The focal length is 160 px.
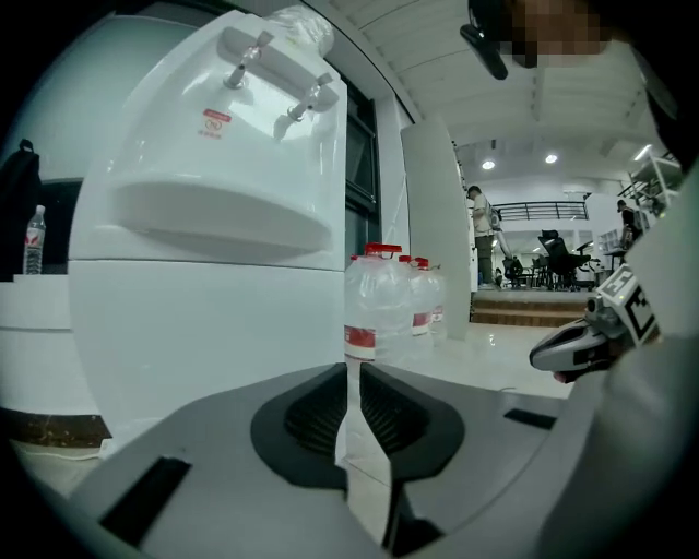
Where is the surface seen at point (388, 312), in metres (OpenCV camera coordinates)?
(0.104, 0.091, 0.452)

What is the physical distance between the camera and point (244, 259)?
13.2cm

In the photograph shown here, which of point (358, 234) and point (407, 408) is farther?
point (358, 234)

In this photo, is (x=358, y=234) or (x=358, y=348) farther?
(x=358, y=234)

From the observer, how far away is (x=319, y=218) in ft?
0.574

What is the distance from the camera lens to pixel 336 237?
0.231m

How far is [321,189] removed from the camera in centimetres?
22.6

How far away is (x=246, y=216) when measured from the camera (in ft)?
0.378

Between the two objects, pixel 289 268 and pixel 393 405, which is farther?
pixel 289 268

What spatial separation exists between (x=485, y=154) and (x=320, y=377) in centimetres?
676.7

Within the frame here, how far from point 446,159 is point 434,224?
0.541 meters

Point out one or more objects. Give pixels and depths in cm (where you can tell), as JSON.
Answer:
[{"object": "cabinet door", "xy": [208, 339], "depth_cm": 10.7}, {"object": "water bottles", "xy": [377, 306]}]

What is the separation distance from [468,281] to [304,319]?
1.115m

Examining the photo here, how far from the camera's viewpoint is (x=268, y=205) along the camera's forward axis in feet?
0.399

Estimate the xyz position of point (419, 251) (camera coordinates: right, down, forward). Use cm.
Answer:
(50.7, -21.3, 115.5)

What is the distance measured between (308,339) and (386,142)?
1.849m

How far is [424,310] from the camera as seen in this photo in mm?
699

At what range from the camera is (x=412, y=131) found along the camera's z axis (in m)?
1.143
